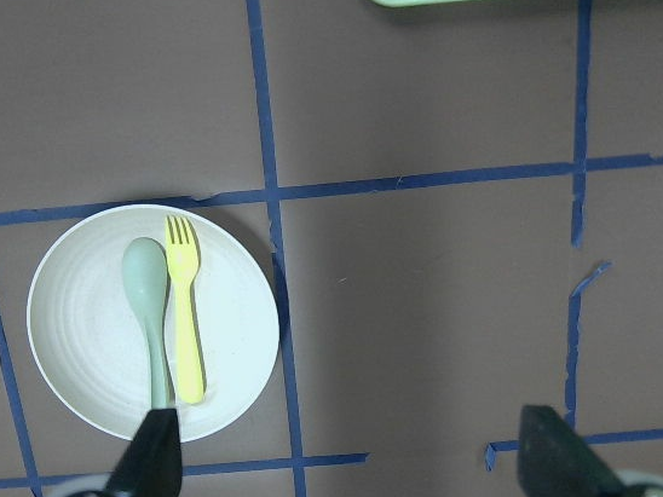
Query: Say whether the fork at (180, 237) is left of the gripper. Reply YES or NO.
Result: YES.
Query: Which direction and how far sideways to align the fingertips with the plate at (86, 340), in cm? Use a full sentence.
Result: The horizontal offset in the image from the tool tip to the plate at (86, 340) is 20.4cm to the left.
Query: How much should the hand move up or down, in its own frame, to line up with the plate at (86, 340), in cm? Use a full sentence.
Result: For the arm to point straight at the plate at (86, 340), its up/down shift in the gripper's own frame is 7.3cm down.
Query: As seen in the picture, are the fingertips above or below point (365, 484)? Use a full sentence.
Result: The fingertips appear above point (365, 484) in the picture.
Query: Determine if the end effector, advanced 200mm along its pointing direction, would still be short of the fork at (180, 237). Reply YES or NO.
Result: YES.
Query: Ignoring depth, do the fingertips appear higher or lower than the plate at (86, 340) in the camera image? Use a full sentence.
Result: The fingertips are lower in the camera image.
